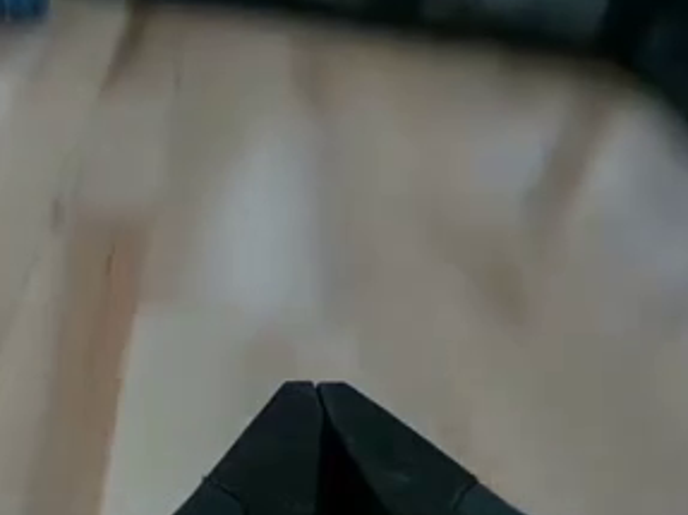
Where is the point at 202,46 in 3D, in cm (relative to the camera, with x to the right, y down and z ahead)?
(-11.4, -16.8, 61.3)

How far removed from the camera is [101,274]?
338 mm

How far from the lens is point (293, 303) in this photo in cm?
35.2

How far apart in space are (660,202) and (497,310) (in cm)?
21.3

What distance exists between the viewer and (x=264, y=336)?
1.075ft

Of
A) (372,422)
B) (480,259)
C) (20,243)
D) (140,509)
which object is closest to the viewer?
(372,422)

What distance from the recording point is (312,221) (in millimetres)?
420

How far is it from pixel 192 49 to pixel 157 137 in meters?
0.172

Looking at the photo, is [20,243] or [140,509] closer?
[140,509]

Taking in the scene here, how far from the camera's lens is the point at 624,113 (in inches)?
26.99

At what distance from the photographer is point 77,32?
1.930 ft

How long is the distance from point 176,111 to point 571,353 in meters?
0.286

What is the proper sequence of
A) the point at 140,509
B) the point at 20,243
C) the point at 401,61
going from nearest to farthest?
the point at 140,509
the point at 20,243
the point at 401,61

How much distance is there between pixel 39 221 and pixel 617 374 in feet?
0.911

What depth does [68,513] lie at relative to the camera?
0.231 metres

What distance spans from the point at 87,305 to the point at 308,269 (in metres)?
0.110

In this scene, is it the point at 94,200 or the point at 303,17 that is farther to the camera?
the point at 303,17

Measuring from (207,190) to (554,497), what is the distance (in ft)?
0.777

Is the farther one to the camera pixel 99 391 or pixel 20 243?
pixel 20 243

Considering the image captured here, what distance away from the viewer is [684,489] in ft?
1.019

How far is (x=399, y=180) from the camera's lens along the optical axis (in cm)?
48.2

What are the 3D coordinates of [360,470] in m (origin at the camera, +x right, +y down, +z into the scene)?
(0.001, 0.021, 0.078)

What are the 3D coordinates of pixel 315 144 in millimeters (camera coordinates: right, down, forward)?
(-20, -72, 501)
